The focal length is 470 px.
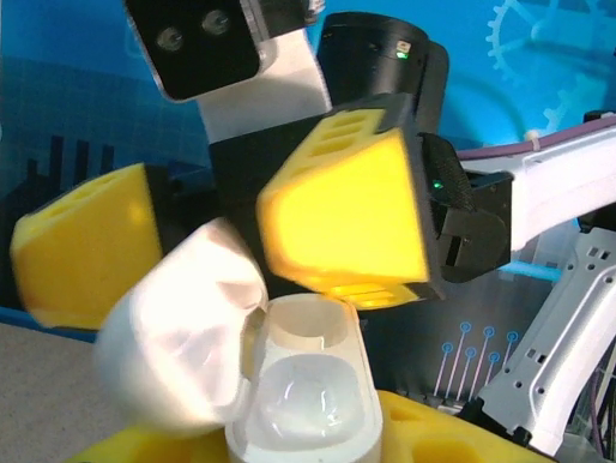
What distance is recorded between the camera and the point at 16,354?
63.8 centimetres

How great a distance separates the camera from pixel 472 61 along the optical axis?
2.190ft

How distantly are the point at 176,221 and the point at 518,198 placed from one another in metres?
0.211

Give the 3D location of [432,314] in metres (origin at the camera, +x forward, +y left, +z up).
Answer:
(0.721, -0.192, -0.129)

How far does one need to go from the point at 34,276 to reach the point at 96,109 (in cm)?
69.2

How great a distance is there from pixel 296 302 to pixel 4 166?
2.699ft

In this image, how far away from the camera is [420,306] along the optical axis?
720 millimetres

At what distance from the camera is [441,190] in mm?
256

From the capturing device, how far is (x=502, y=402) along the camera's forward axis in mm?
397

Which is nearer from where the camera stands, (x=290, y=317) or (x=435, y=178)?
(x=290, y=317)

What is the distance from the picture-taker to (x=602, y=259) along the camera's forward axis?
0.396 metres

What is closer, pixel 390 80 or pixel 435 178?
pixel 390 80

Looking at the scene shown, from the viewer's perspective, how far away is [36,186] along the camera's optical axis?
0.713 m

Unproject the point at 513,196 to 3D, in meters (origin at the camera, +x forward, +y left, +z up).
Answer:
(0.282, -0.124, 0.021)

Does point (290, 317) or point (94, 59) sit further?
point (94, 59)

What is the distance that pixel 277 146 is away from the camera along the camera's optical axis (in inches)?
6.43

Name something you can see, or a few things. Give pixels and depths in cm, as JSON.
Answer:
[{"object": "charging case", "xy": [305, 433], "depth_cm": 5.9}]

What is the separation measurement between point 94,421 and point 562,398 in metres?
0.491
